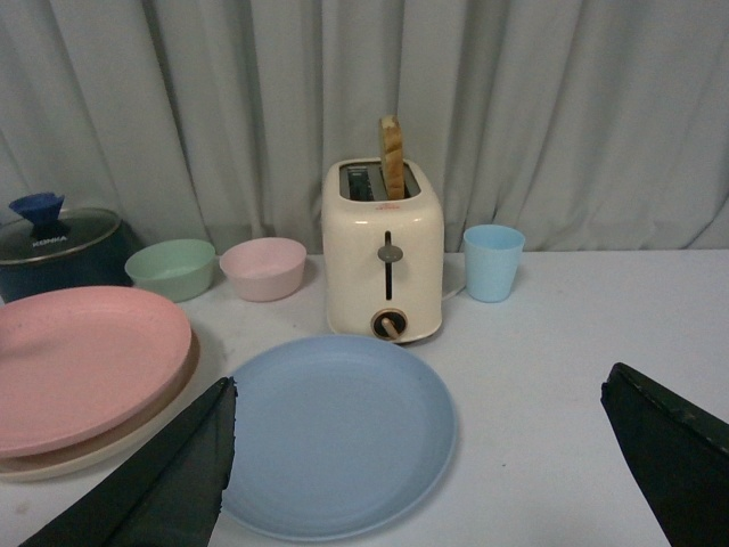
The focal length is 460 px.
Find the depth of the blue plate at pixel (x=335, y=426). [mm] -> I'd estimate 418 millimeters.
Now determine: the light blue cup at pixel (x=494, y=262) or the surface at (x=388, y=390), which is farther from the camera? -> The light blue cup at pixel (x=494, y=262) is more distant.
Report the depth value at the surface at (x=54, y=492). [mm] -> That's 369 millimeters.
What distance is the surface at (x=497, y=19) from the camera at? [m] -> 0.537 meters, roughly.
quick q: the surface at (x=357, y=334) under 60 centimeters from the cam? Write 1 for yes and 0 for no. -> 1
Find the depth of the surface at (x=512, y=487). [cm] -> I'd estimate 36.3 centimeters.
